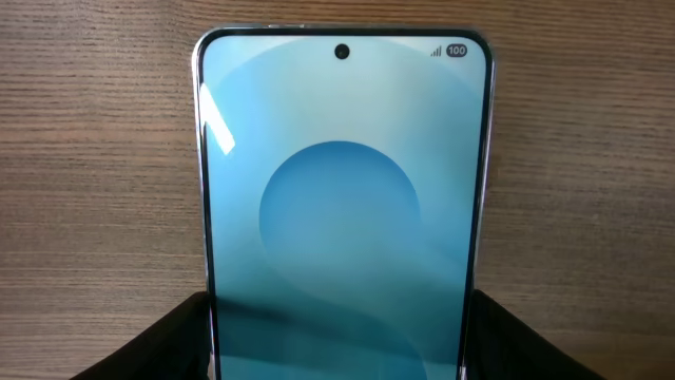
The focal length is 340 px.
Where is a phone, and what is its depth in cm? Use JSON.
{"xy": [343, 112], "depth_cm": 8.0}
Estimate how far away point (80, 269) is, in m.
0.172
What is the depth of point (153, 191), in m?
0.164
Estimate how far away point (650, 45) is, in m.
0.152
